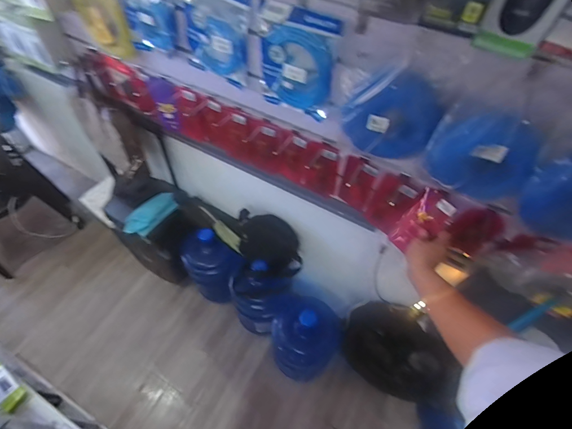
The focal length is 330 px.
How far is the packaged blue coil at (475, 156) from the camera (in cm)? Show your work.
Edges: (425, 153), (538, 153)
Real size ≈ 19.8 cm
Size in pixels = 538 − 425 = 113 px
Distance from the camera = focal length × real size ÷ size in pixels = 330 × 19.8 ÷ 113 = 57.8 cm
